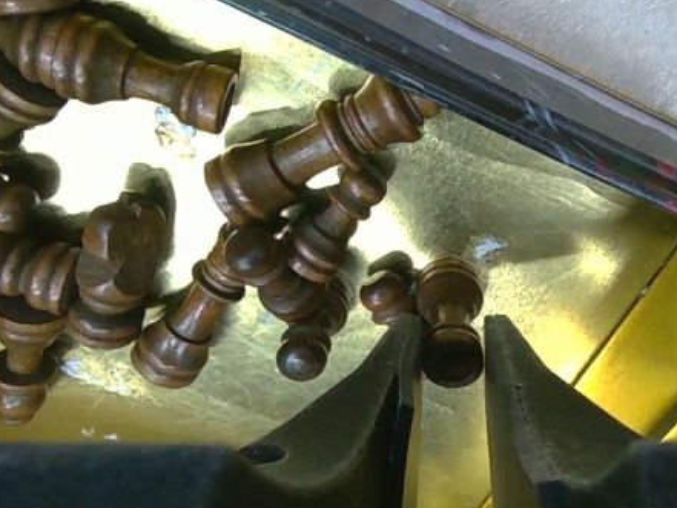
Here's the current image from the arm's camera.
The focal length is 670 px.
point column 401, row 75 camera distance: 0.093 metres.
point column 433, row 204 distance from viewpoint: 0.158 metres.
which nearer point column 232, row 141 vs point column 109, row 438: Point column 232, row 141.
depth to point column 203, row 161: 0.160 metres.
point column 86, row 9 depth estimate: 0.143 metres.
estimated depth of point column 295, row 252: 0.153 metres.
